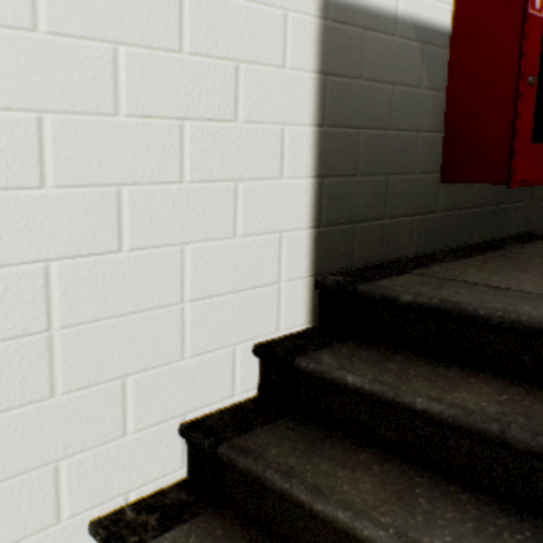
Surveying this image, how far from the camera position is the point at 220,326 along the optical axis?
1.71 m

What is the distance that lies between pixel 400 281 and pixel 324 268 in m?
0.25

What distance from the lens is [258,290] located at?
1.81 metres

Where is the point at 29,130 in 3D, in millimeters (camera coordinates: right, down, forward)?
(-531, -310, 1192)

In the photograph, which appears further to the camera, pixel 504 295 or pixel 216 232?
pixel 504 295

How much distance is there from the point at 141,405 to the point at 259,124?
0.88 m

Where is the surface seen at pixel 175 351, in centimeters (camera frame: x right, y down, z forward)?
(-28, 22, 160)

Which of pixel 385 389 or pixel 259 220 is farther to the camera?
pixel 259 220

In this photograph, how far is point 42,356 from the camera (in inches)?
51.0

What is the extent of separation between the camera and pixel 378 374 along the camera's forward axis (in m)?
1.62

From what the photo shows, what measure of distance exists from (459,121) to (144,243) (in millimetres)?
1579

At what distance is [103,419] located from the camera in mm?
1451

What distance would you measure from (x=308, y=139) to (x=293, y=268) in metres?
0.42

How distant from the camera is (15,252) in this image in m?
1.21

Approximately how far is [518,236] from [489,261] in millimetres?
887

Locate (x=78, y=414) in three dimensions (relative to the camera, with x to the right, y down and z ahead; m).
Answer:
(-0.49, 0.35, 1.39)

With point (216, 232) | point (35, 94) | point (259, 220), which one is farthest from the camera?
point (259, 220)

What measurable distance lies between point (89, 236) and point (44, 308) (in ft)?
0.66

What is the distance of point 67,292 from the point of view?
51.9 inches

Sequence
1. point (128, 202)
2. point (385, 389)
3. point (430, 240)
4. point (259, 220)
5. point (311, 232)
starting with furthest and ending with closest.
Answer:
1. point (430, 240)
2. point (311, 232)
3. point (259, 220)
4. point (385, 389)
5. point (128, 202)

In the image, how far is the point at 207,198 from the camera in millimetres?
1603

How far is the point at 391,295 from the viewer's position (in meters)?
1.82

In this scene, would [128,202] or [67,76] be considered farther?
[128,202]
